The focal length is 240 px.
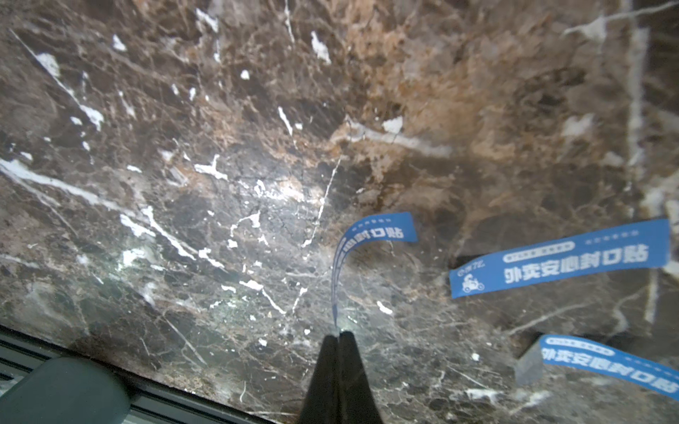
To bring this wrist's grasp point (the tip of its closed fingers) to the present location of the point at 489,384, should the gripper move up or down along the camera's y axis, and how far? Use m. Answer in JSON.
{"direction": "down", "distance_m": 0.044}

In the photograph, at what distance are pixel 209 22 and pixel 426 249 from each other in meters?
0.119

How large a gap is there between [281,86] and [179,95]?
0.144ft

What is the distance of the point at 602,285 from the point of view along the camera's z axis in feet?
0.336

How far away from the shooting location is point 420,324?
127 mm

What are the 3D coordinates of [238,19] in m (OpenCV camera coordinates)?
(-0.035, -0.063, 0.083)

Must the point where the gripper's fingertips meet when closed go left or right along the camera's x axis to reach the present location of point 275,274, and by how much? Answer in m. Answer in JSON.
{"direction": "left", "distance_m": 0.034}

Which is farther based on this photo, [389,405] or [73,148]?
[389,405]

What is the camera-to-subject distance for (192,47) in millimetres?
89

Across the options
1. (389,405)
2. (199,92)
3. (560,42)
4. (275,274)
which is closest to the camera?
(560,42)

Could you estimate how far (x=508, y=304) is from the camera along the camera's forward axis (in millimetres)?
113

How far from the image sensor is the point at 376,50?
8.1 centimetres

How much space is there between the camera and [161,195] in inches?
4.63

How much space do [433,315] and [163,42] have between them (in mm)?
162

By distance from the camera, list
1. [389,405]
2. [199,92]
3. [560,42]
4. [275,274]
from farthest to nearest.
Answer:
[389,405] → [275,274] → [199,92] → [560,42]

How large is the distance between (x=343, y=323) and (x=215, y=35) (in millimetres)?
137

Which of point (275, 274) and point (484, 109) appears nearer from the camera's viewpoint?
point (484, 109)

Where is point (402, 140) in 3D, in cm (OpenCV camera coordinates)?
(2.5, -2.5, 9.1)

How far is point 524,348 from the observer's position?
0.403 feet

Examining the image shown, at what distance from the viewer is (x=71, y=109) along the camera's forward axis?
106mm

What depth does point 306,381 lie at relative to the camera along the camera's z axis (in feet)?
0.530

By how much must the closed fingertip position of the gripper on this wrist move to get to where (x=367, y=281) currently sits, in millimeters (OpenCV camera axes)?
(14, -17, 25)

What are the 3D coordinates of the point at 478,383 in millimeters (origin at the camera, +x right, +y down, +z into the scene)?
(81, 94, 138)

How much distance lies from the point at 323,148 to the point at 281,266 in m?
0.063

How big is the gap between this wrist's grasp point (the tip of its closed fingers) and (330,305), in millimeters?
36

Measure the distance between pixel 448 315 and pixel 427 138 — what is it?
0.278ft
